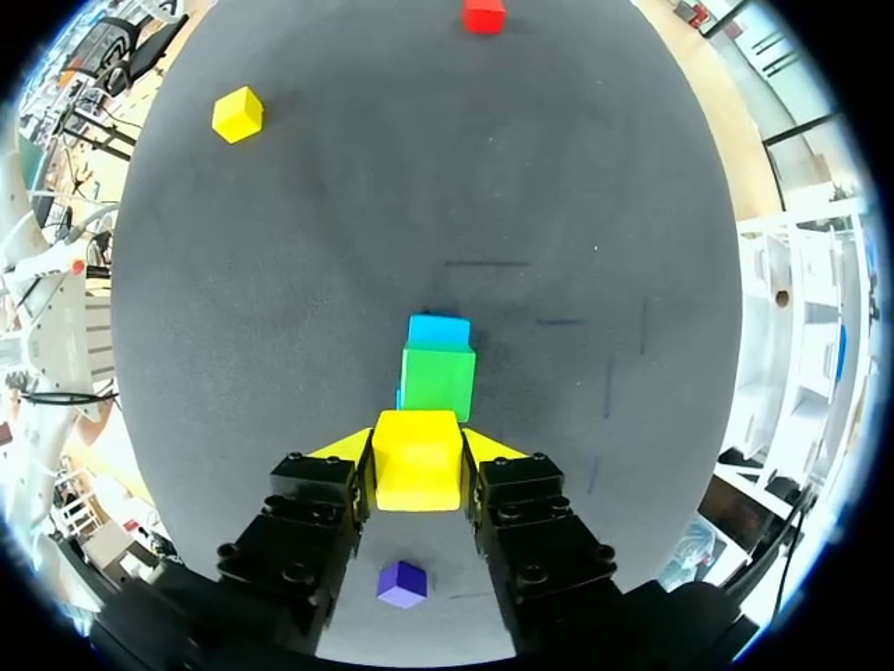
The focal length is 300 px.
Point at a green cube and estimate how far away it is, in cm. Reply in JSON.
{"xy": [436, 376], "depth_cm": 11.9}
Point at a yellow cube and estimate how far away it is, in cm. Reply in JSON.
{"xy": [238, 119], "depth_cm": 14.1}
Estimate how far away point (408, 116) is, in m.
0.164
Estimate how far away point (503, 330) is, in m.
0.175
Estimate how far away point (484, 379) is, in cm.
17.7
